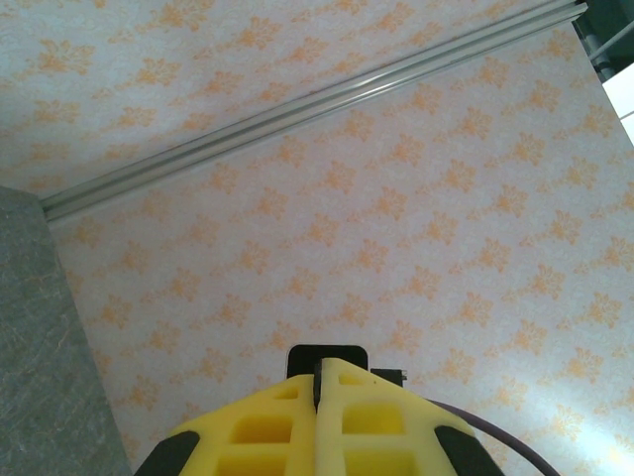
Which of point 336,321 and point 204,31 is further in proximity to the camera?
point 336,321

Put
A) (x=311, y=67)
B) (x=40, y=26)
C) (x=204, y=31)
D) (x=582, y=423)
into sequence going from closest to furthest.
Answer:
(x=40, y=26) → (x=204, y=31) → (x=311, y=67) → (x=582, y=423)

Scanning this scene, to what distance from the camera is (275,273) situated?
0.646 metres

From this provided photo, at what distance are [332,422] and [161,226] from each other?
0.645 metres

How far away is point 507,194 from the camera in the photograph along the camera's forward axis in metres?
0.643

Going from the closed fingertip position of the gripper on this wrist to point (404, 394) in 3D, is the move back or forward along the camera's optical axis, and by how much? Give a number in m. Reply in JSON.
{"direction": "back", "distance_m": 0.018}

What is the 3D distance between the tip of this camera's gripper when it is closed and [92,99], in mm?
472

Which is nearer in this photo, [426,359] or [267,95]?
[267,95]

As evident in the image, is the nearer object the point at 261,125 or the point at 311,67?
the point at 311,67

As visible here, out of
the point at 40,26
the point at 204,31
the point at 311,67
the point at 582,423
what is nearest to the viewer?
the point at 40,26

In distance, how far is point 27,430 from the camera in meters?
0.437

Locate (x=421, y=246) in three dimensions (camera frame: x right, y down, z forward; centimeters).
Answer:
(18.0, 1.2, 64.2)

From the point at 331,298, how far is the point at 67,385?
0.394 metres

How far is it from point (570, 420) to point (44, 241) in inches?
34.00

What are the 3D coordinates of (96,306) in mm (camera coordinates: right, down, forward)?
(-361, 114, 647)

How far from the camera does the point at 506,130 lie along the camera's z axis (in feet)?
2.134

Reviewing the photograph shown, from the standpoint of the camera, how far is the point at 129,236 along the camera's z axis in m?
0.655

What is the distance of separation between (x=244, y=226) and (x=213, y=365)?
23.3 cm

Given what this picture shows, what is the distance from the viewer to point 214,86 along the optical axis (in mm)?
513

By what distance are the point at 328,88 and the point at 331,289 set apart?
32.6 cm

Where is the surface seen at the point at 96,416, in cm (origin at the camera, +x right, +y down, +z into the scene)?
(-30.9, 25.5, 55.2)

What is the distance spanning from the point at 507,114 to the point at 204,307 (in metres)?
0.602

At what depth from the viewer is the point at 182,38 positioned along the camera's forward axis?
15.90 inches

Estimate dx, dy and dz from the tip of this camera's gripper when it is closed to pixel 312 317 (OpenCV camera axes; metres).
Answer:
(-0.001, 0.094, 0.545)

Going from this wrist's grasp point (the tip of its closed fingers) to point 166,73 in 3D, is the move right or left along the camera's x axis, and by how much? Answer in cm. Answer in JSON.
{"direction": "left", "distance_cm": 17.0}

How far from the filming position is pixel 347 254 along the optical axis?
64.5cm

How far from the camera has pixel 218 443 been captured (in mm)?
61
